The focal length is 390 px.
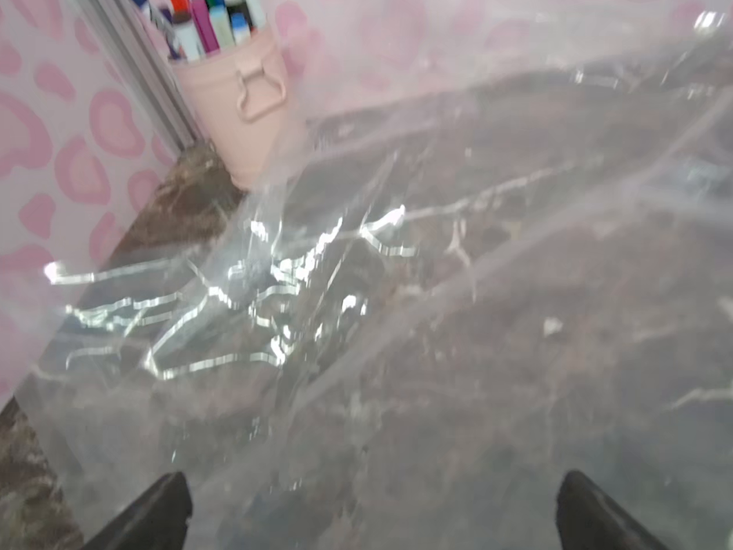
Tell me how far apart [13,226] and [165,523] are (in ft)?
1.238

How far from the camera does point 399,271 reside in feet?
0.858

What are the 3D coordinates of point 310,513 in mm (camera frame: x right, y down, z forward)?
(-26, 102, 180)

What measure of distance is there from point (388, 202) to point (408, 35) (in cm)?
20.9

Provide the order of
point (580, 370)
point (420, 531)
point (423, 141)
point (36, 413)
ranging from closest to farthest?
point (420, 531), point (580, 370), point (36, 413), point (423, 141)

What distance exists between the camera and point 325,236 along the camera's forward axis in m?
0.302

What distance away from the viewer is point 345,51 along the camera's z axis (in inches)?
16.70

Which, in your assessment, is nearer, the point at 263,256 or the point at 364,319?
the point at 364,319

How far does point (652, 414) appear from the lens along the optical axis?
170 millimetres

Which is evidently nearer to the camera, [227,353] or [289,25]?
[227,353]

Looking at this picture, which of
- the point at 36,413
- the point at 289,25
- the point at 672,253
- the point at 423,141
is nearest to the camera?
the point at 672,253

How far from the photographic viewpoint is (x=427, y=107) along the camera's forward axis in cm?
39.5

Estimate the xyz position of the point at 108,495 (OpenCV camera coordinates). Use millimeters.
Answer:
(-138, 111, 210)

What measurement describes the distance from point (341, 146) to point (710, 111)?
0.297 meters

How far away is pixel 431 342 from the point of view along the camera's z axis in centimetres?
22.2

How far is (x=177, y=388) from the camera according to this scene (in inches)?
9.63

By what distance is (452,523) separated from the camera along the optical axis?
0.537 ft

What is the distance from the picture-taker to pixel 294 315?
0.259 m

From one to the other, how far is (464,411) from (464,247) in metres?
0.106

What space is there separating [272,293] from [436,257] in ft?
0.383

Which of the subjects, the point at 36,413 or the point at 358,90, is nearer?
the point at 36,413

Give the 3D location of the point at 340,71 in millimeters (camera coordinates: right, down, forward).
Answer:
(-30, -215, 438)

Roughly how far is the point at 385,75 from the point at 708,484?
0.417m
